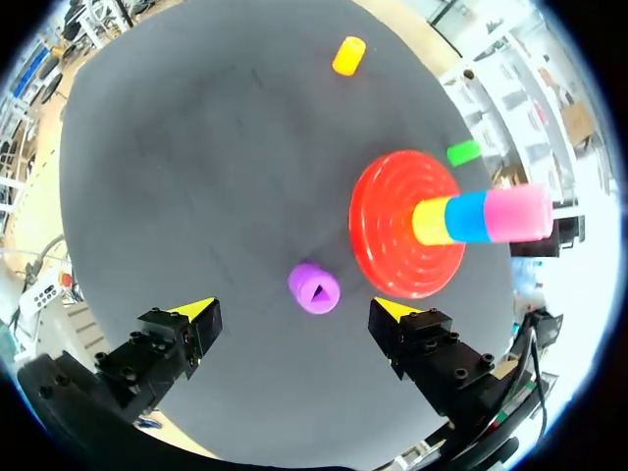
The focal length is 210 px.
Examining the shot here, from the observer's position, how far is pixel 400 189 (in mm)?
195

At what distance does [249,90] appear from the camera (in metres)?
0.198

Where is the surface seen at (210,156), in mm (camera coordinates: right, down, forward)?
(-93, -74, 187)

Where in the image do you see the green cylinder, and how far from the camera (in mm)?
[461, 151], 216 mm

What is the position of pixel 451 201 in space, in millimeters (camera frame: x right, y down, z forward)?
(131, -24, 147)

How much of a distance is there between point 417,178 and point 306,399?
0.290 m

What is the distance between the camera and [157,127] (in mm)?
177

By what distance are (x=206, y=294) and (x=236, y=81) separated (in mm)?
242

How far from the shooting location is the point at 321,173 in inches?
8.10

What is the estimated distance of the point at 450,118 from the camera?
0.833ft

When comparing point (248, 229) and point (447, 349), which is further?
point (248, 229)

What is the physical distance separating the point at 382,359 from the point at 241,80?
0.382 metres

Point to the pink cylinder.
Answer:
[515, 212]

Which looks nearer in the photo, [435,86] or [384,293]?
[384,293]

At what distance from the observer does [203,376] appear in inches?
6.70

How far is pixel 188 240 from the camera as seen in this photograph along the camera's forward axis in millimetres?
179

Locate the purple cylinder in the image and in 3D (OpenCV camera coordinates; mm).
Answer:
(314, 288), at (9, 43, 145)

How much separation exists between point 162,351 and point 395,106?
0.331m

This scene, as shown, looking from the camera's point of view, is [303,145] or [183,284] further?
[303,145]

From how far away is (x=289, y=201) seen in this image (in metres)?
0.199
